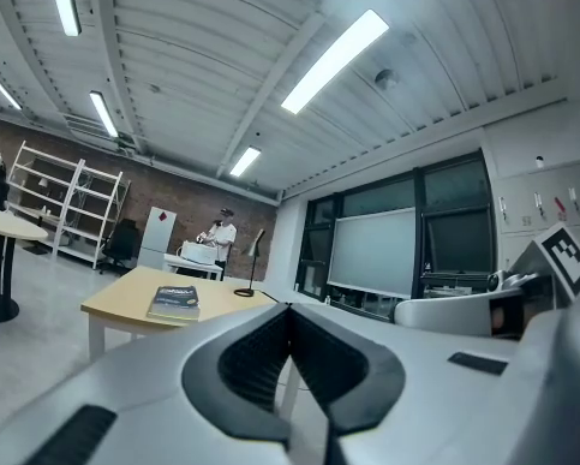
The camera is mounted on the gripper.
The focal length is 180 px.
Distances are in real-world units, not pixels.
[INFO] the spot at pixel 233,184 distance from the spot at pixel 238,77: 309 cm.
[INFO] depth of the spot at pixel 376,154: 247 cm.
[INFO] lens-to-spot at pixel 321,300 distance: 341 cm.
